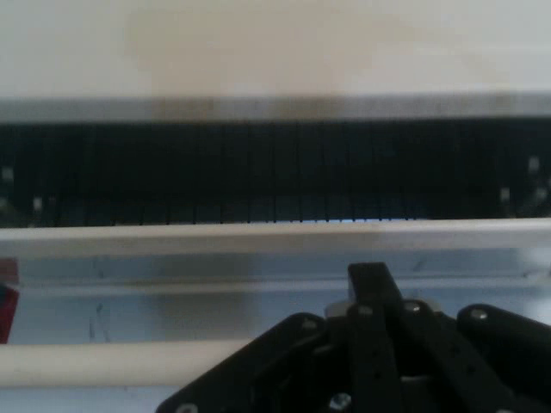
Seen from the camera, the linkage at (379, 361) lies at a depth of 0.108 m.
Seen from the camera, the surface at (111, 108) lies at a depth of 0.199 m.
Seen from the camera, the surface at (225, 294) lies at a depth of 0.460 m.
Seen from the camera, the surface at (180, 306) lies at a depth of 0.455 m.
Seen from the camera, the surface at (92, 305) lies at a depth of 0.455 m.
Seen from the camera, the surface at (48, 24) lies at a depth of 0.205 m.
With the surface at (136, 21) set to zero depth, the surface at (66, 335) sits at 0.240 m.
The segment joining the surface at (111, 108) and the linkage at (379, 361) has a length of 0.142 m.
